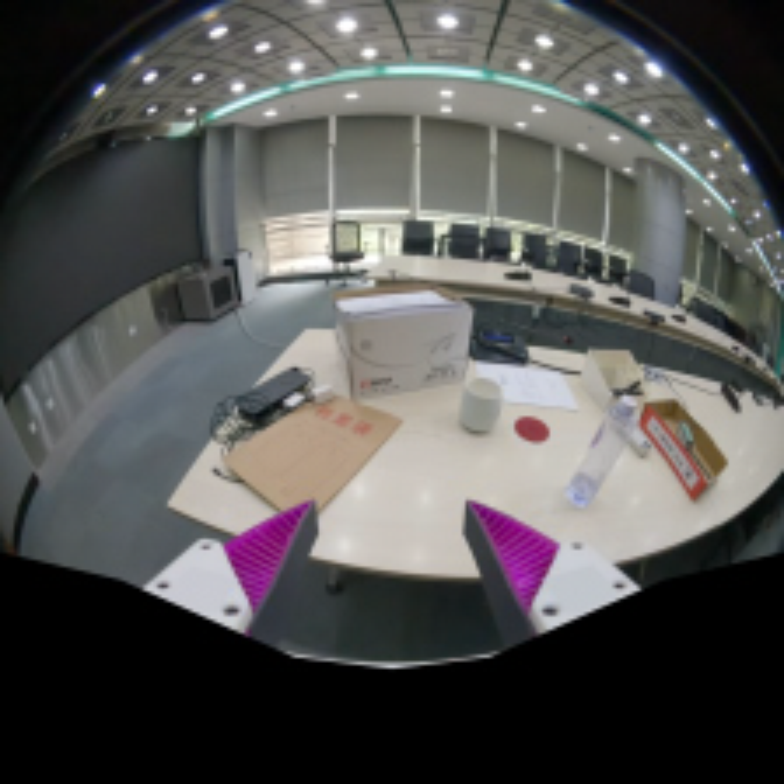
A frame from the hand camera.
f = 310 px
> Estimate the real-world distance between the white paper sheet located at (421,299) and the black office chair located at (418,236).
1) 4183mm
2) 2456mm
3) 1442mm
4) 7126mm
1) 4183mm
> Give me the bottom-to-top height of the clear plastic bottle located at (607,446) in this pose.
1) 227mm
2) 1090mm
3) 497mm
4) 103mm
1) 227mm
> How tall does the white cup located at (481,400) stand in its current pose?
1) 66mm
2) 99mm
2) 99mm
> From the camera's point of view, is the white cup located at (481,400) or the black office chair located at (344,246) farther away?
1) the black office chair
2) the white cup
1) the black office chair
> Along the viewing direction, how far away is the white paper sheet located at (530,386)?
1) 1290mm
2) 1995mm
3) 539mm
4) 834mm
4) 834mm
